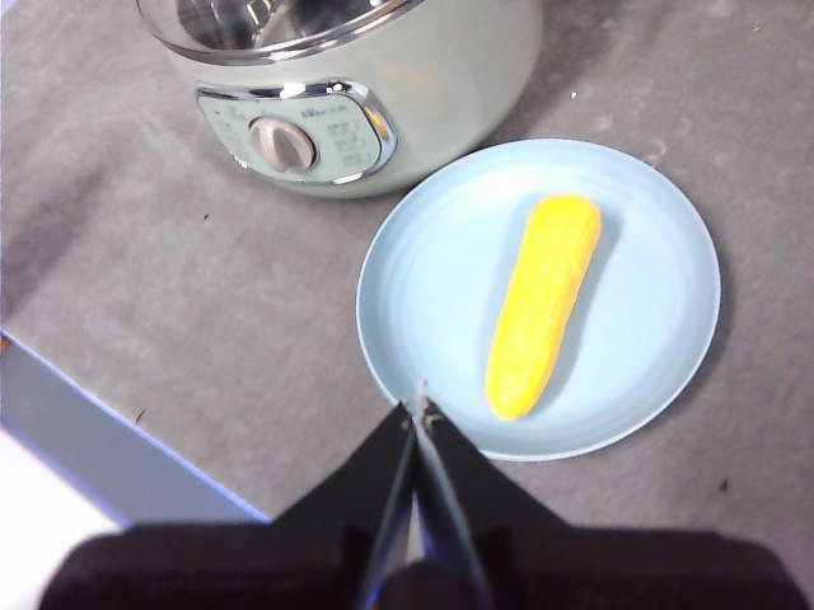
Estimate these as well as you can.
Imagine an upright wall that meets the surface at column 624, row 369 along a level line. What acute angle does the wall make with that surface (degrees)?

87

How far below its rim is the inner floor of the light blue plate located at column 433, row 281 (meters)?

0.019

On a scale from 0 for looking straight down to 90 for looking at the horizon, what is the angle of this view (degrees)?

31

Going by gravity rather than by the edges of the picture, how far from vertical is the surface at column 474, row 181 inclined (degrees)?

48

